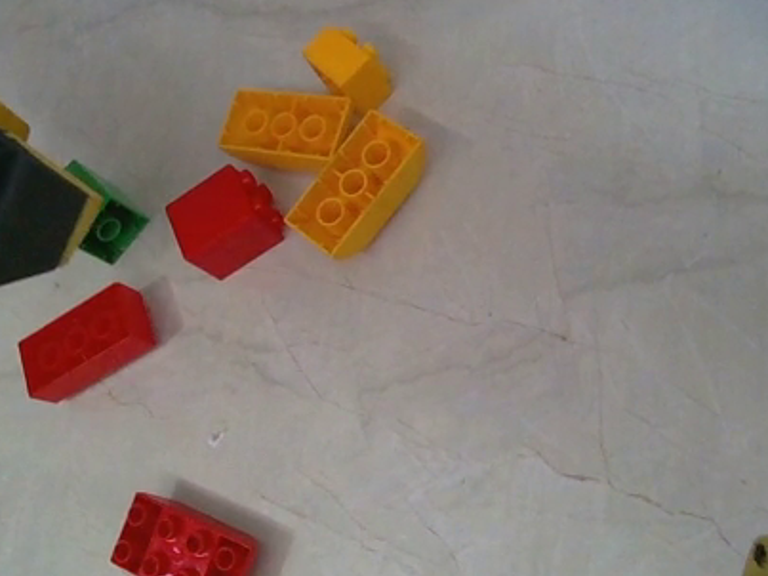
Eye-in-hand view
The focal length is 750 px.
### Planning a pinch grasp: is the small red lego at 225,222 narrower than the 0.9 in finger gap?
no

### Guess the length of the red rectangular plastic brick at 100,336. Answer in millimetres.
67

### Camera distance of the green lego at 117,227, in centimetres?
38.0

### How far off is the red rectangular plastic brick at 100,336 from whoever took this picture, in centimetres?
35.5

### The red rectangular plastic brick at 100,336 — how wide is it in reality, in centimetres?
3.5

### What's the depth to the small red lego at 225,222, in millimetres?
335

